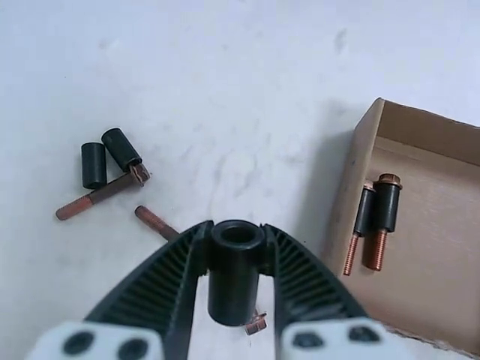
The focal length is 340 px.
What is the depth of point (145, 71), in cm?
30.2
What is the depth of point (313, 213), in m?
0.270
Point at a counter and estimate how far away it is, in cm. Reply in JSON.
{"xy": [225, 76], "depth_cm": 30.3}
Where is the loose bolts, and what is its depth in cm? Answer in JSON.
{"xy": [98, 197], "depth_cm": 26.1}
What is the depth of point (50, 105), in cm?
29.0
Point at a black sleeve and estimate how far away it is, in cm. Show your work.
Pixel: (235, 289)
Opposite edges: (225, 324), (242, 221)
Apparent span = sqrt((242 - 225)**2 + (324 - 221)**2) = 104 px
Real span ~ 4.1 cm
Depth = focal length * real span / apparent span = 340 * 4.1 / 104 = 13.4 cm
